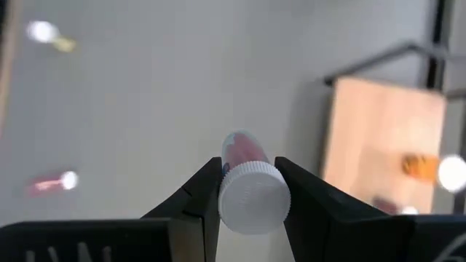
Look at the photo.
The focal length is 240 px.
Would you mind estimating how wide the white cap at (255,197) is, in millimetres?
25mm
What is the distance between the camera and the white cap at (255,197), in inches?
3.2in
